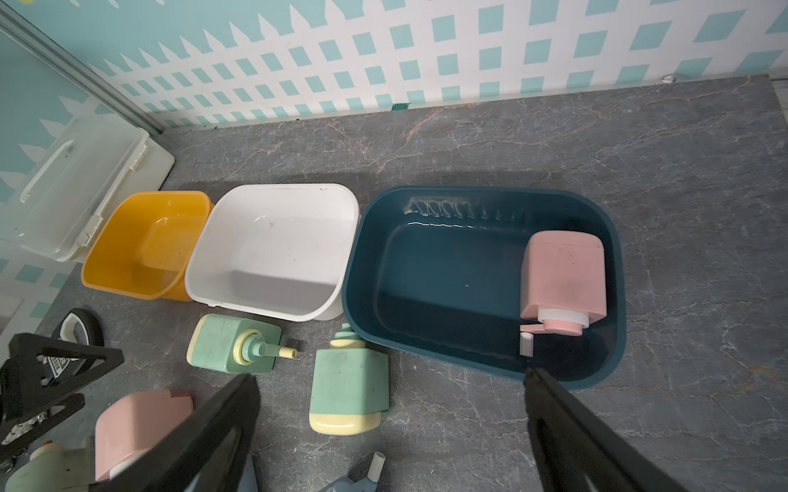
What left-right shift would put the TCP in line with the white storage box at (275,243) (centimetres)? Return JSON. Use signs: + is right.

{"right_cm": -18.3}

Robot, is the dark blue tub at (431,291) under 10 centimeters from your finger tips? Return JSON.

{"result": false}

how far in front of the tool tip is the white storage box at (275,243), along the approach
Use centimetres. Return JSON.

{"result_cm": 32.5}

